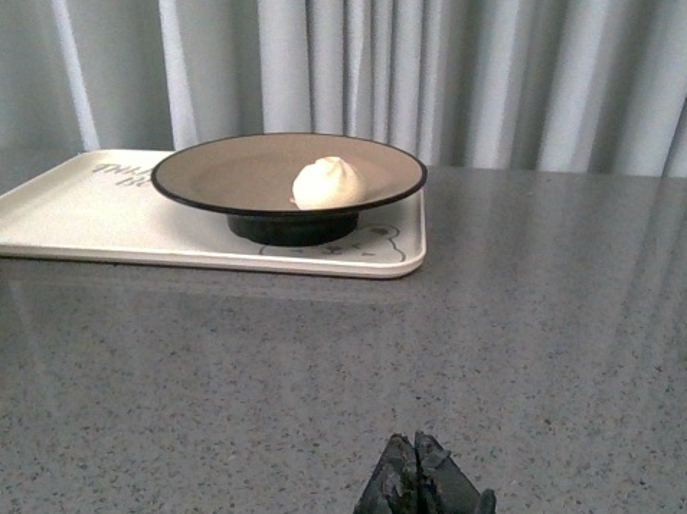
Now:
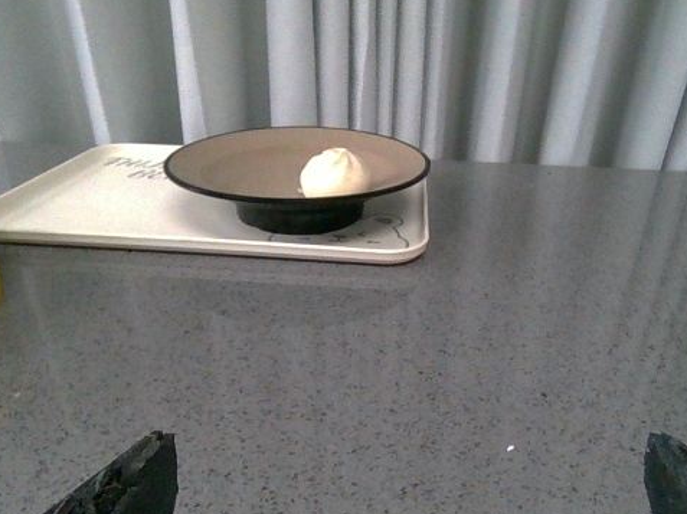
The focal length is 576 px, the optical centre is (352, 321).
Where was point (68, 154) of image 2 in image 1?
[55, 160]
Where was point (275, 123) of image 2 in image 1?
[268, 128]
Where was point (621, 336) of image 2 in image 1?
[626, 355]
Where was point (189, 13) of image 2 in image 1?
[179, 16]
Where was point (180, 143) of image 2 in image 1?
[171, 149]
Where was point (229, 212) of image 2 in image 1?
[220, 223]
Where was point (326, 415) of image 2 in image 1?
[318, 446]
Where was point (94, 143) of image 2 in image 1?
[82, 148]
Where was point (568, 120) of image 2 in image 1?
[567, 125]
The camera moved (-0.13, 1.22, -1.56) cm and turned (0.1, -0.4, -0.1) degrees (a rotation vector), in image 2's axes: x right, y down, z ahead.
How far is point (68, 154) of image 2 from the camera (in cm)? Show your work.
Same point in image 1: (55, 160)
Lens distortion: small
With the camera's turn undone = (55, 160) rotated by (-0.1, 0.4, 0.1) degrees = (60, 161)
Disparity in x = 60 - 68 = -8 px, too small to triangulate
Depth ≈ 71.4 cm
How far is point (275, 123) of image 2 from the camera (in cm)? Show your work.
Same point in image 1: (268, 128)
Lens distortion: small
With the camera's turn undone = (268, 128) rotated by (-0.1, 0.4, 0.1) degrees = (272, 129)
Disparity in y = 129 - 123 = 6 px, too small to triangulate
Depth ≈ 70.9 cm
